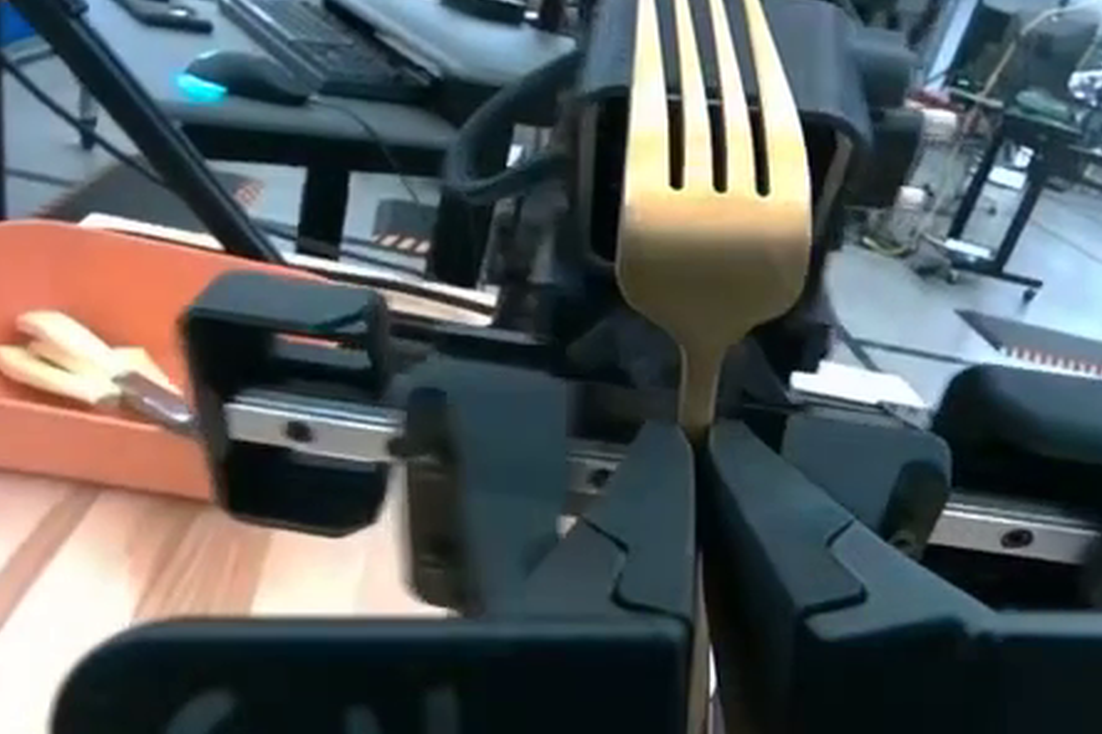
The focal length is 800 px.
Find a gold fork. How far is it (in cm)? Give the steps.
Pixel: (713, 241)
Endpoints: (623, 203), (811, 218)
Size in the image = sqrt((811 - 623)**2 + (218 - 203)**2) = 189 px
Real size ~ 2.3 cm
Distance = focal length * real size / size in the image = 800 * 2.3 / 189 = 9.7 cm
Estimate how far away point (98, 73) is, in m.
0.460
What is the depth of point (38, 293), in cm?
47.2
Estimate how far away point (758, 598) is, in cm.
7.1
